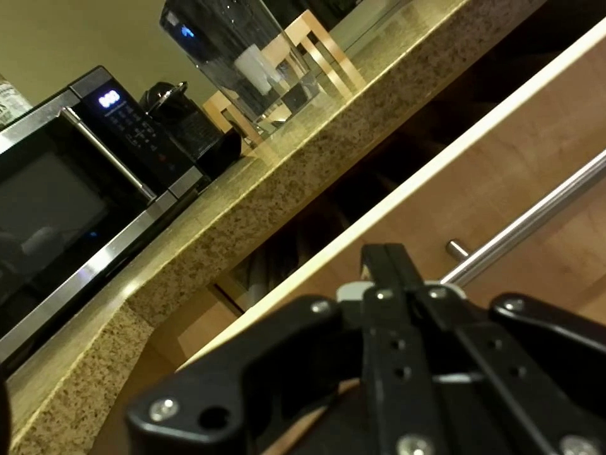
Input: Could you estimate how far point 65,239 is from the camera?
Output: 77.1 cm
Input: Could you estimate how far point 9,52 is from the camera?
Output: 306.9 cm
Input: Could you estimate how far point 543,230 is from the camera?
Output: 26.3 cm
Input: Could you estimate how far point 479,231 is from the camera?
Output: 26.9 cm
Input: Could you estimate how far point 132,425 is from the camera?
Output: 8.0 cm
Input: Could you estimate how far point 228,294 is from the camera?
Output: 47.2 cm
